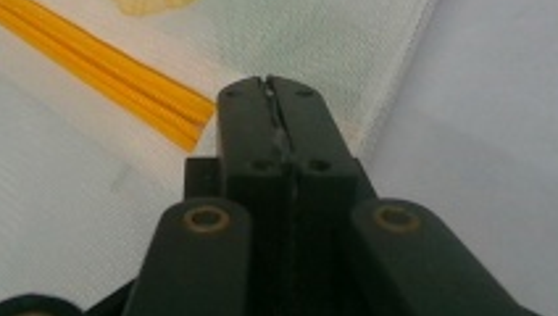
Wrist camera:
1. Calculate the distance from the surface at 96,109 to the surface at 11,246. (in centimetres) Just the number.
3.4
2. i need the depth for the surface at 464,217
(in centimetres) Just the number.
10.5
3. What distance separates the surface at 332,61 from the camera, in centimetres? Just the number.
11.6
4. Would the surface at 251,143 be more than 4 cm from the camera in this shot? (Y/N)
Y
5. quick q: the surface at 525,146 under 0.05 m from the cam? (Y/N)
N
